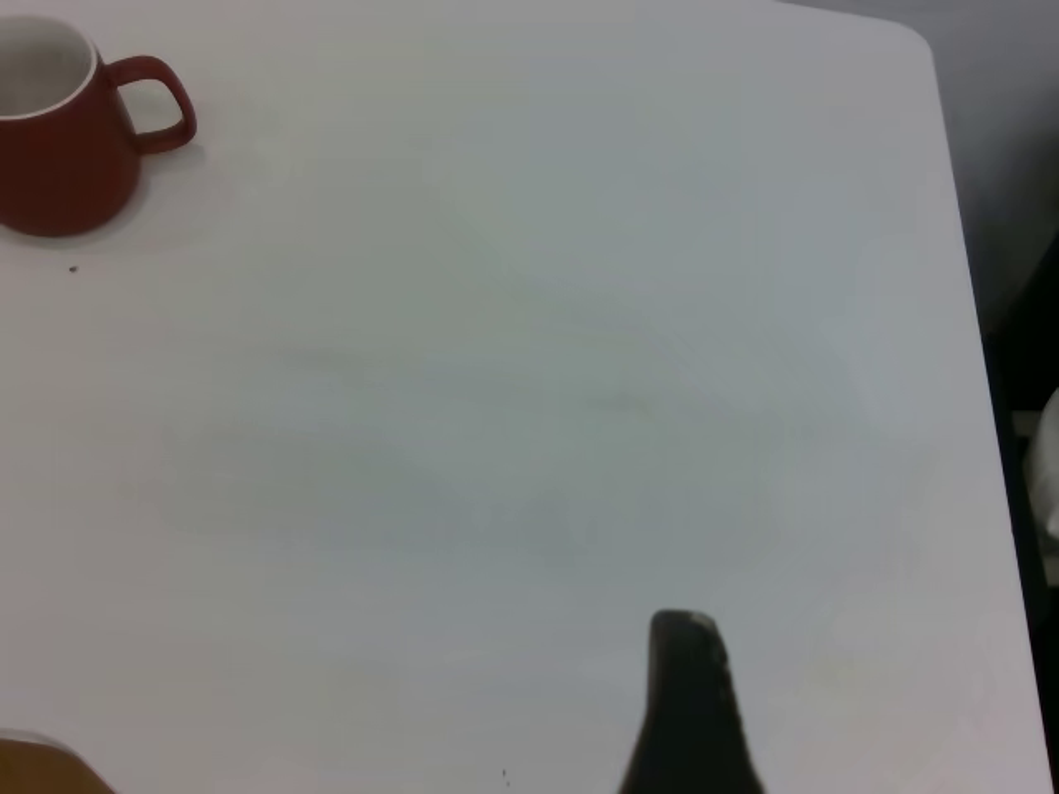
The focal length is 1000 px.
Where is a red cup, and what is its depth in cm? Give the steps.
Location: (65, 146)
Edges: (98, 50), (98, 227)
Apparent span = 227 - 50 = 177 px
True span ≈ 9.2 cm
Distance = focal length * true span / apparent span = 1000 * 9.2 / 177 = 52.0 cm
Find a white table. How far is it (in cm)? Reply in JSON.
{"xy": [530, 397], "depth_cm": 52.7}
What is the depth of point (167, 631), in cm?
45.0
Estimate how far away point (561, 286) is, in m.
0.56
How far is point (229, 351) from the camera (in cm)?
52.3
